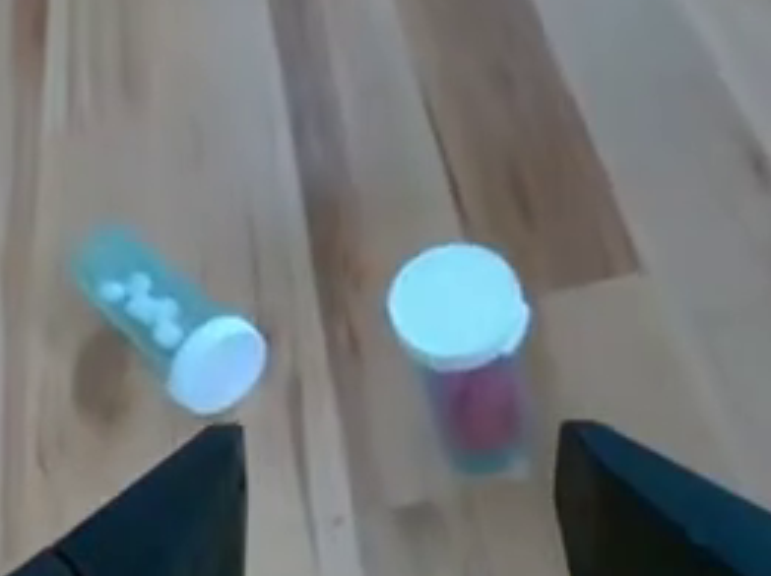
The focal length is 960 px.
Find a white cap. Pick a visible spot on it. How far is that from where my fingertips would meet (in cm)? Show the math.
Where the fingertips would meet: at (419, 460), depth: about 10.9 cm
White cap: at (456, 296), depth: about 18.9 cm
Ahead = object depth - fingertip depth = 18.9 - 10.9 = 8.0 cm
Right of the fingertips: about 1.5 cm
Down from the fingertips: about -1.9 cm
Total distance = sqrt(ahead^2 + right^2 + down^2) = sqrt(8.0^2 + 1.5^2 + (-1.9)^2) = 8.4 cm
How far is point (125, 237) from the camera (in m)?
0.29
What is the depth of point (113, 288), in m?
0.28
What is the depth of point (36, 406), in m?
0.27
